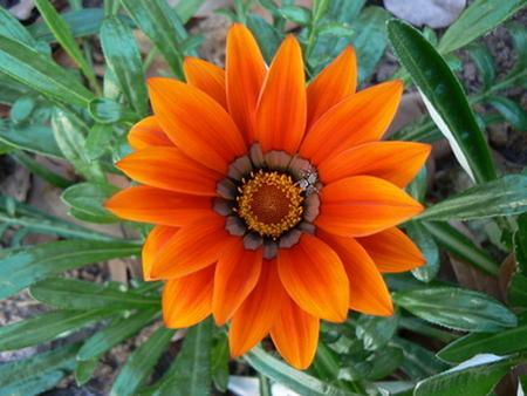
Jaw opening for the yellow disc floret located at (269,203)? 1.6 centimetres
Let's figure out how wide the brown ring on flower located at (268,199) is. 2.5 centimetres
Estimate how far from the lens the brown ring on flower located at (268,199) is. 20.9 centimetres
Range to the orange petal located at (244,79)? 18.8 centimetres
